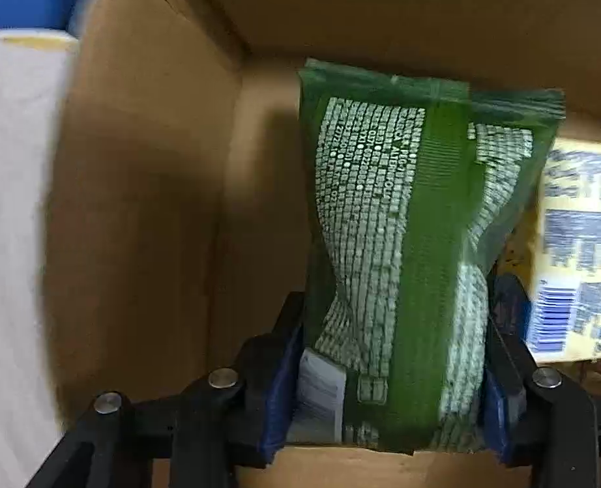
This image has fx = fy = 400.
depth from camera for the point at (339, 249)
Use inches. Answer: 3.4 in
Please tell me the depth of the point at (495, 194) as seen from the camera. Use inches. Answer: 3.2 in
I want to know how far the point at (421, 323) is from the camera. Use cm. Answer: 7.9 cm
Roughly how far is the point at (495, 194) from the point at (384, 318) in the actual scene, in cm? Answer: 3.7 cm
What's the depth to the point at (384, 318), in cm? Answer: 8.0 cm
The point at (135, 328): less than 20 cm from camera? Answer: yep
